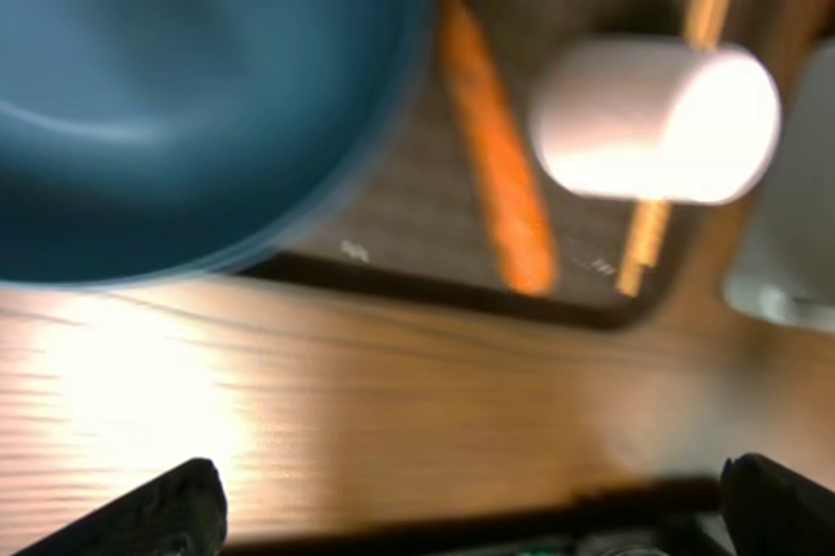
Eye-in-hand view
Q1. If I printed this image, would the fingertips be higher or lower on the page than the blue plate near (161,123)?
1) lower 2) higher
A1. 1) lower

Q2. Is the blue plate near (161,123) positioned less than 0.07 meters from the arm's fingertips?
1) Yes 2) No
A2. 2) No

